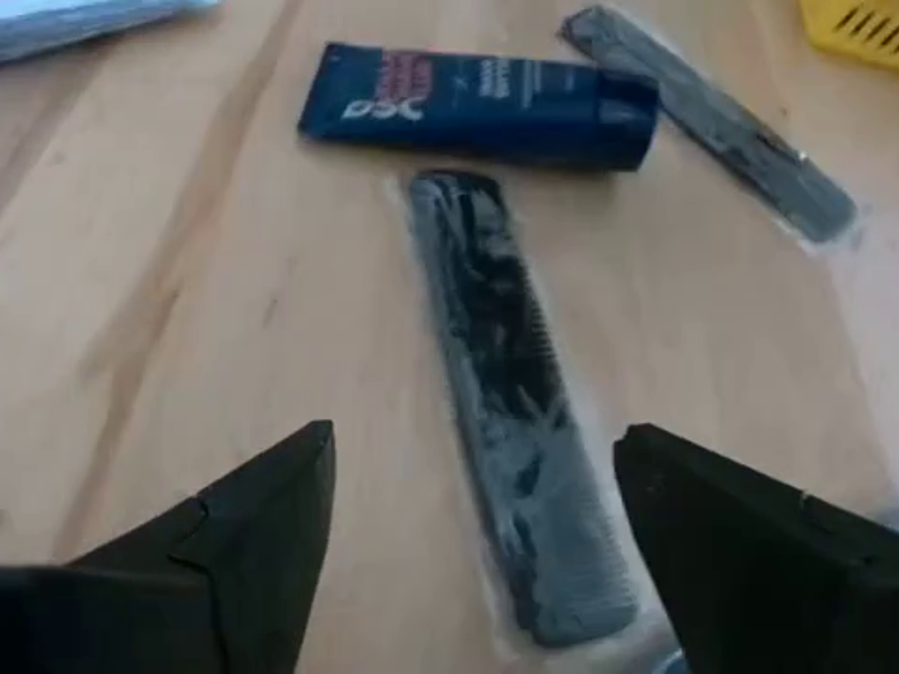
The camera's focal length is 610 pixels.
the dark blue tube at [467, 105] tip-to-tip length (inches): 4
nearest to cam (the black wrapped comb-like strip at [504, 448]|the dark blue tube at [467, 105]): black wrapped comb-like strip
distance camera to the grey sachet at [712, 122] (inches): 9
